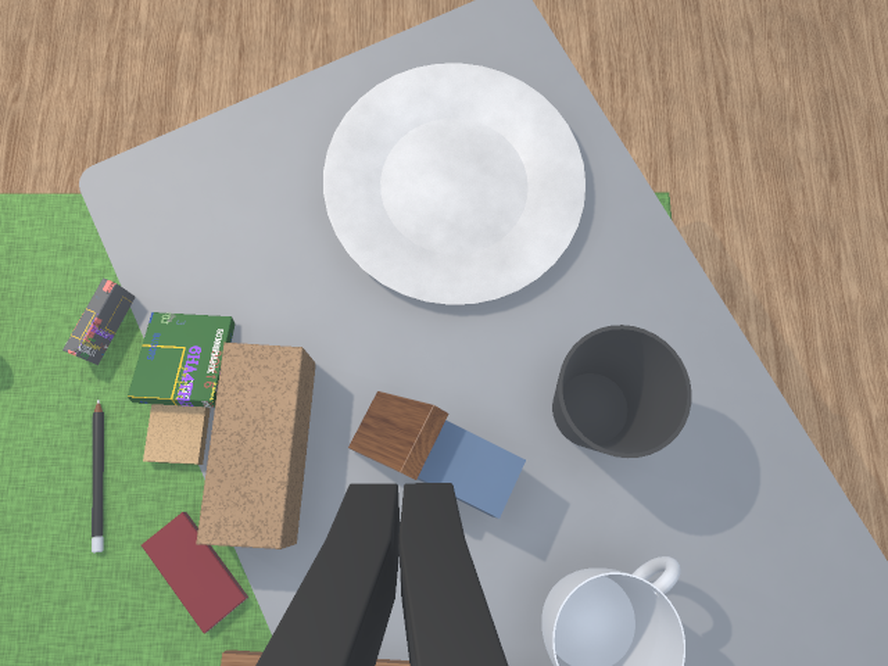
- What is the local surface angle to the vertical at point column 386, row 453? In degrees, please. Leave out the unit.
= 32
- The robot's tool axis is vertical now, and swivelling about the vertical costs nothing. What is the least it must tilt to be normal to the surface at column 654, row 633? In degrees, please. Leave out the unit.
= 84
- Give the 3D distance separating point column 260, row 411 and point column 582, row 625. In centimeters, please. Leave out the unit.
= 28.7
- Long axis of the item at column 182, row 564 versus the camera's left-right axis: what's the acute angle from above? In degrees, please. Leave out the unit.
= 50
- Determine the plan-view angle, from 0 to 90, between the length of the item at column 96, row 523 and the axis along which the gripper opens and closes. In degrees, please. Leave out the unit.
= 84
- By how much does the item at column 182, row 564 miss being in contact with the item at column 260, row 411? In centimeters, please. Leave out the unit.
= 0.9
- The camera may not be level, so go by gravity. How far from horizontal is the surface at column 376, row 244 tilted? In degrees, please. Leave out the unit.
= 12
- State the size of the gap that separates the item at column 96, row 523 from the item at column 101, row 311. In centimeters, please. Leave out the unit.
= 2.9
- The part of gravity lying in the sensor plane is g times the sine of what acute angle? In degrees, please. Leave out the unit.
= 14
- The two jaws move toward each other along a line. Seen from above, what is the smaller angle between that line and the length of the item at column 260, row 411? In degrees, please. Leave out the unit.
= 86
